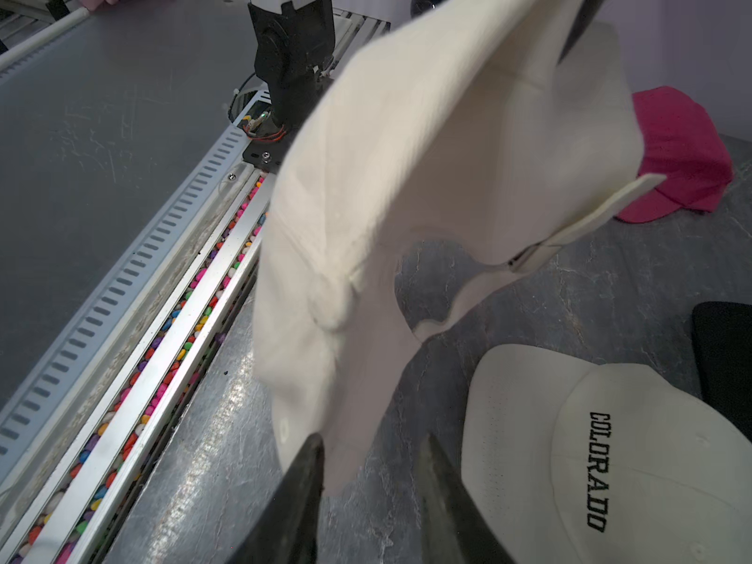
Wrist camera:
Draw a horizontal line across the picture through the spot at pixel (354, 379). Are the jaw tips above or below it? below
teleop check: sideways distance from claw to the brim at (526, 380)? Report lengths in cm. 15.5 centimetres right
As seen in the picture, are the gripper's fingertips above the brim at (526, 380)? no
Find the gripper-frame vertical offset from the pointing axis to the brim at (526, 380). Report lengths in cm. 13.9 centimetres down
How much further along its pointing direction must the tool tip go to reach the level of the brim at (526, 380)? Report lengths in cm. 17.5 centimetres
